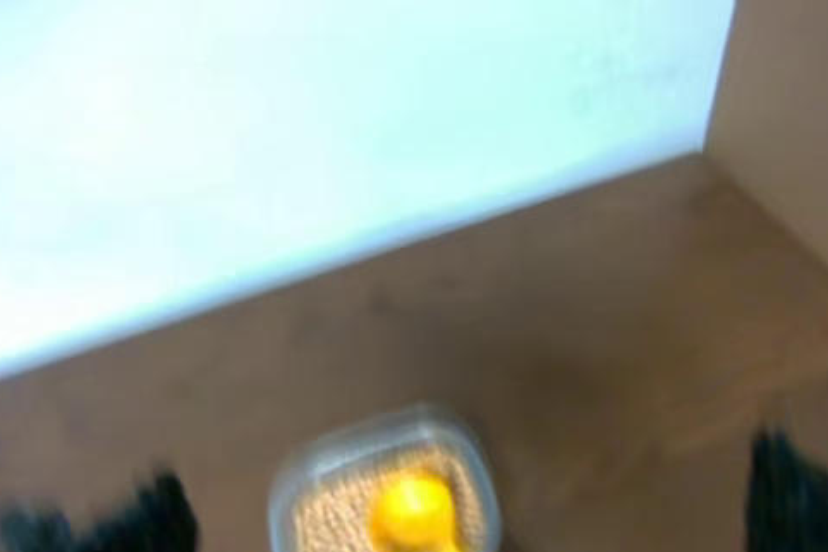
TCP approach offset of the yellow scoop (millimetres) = 228
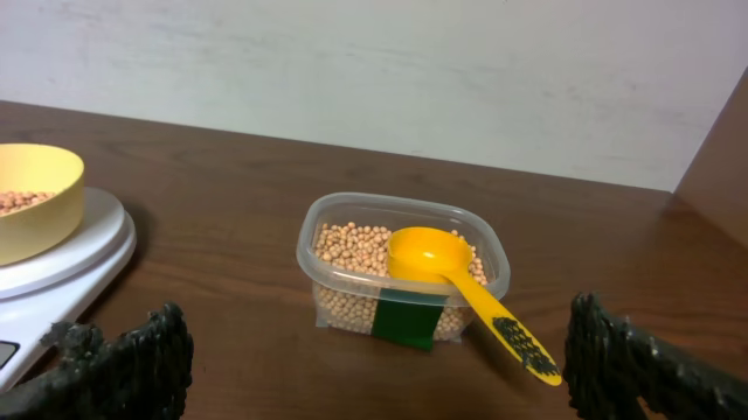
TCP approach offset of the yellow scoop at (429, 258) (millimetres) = 172
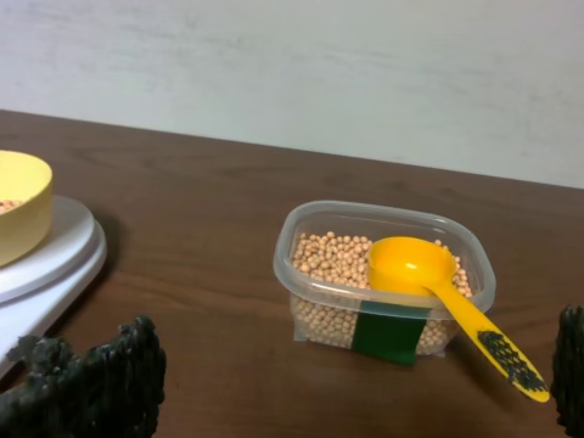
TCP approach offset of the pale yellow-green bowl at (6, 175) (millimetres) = 225
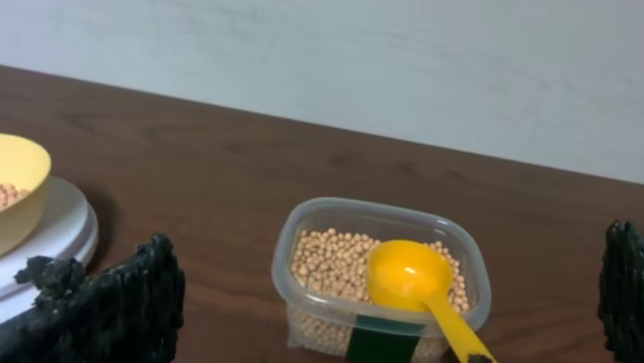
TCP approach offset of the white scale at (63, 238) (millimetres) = 176
